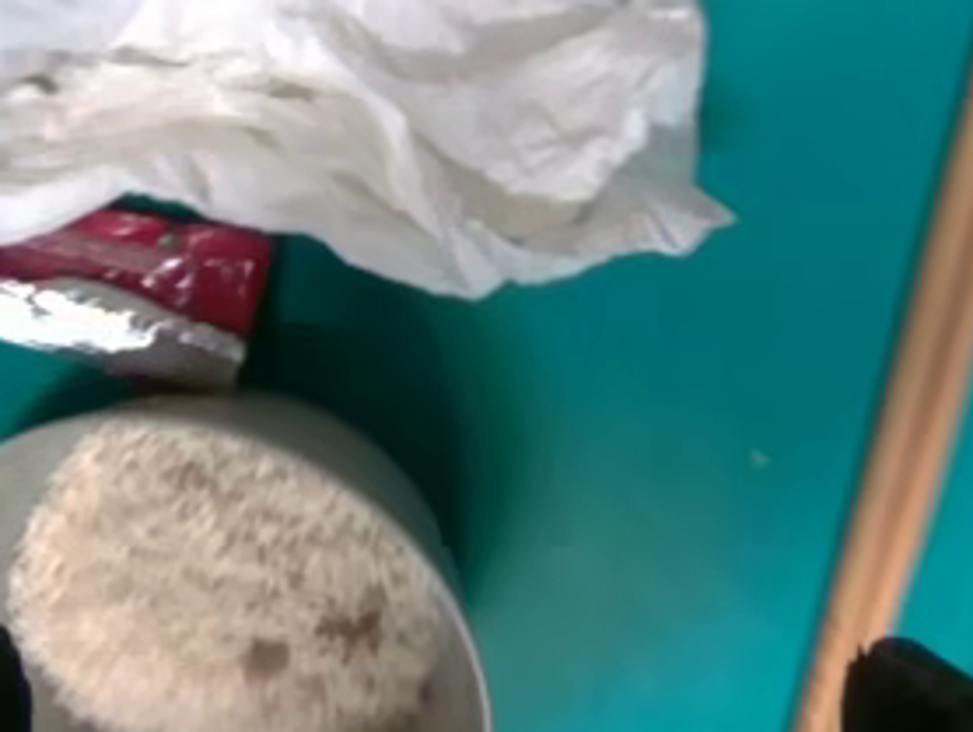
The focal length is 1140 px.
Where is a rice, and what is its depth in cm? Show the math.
Position in the image: (232, 632)
Edges: (29, 529), (421, 691)
Span in pixels = √((421 - 29)² + (691 - 529)²) = 424 px
Actual span ≈ 9.2 cm
Depth = focal length × actual span / span in pixels = 1140 × 9.2 / 424 = 24.7 cm
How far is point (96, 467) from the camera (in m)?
0.243
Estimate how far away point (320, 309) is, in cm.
23.6
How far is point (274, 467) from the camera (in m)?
0.240
